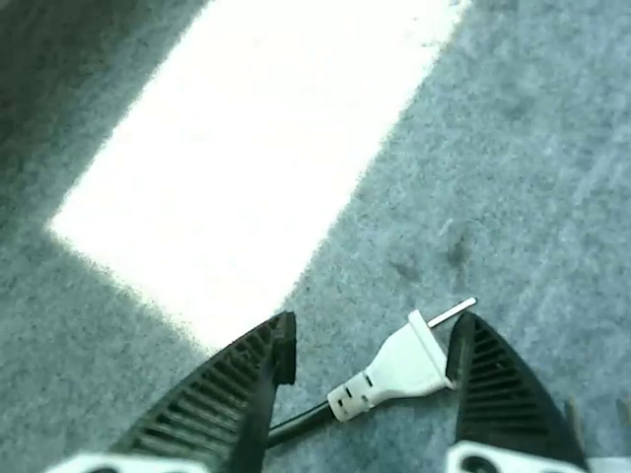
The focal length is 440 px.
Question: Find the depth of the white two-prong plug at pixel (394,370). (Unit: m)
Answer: ~0.146 metres

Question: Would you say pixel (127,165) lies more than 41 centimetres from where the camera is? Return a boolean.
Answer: False

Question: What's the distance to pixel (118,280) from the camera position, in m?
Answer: ~0.184 metres

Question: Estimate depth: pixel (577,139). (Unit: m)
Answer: ~0.161 metres

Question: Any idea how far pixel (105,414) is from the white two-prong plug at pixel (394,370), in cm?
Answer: ~11.0 centimetres

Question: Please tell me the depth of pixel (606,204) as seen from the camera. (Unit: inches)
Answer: ~6.0 inches

